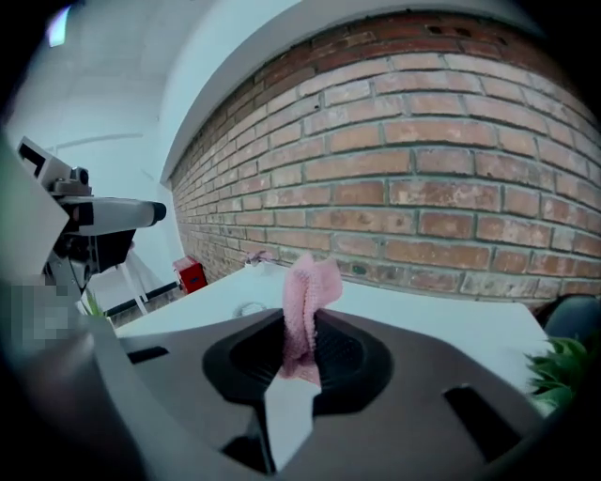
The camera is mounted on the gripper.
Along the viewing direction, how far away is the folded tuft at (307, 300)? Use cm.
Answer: 9.4 cm
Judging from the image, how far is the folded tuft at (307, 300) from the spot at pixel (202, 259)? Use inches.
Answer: 49.9 in
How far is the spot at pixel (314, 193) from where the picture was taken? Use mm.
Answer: 335 mm
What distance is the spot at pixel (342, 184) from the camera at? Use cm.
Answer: 29.1 cm
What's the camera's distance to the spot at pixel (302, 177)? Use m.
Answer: 0.340 m
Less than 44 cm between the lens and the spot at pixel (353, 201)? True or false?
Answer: True
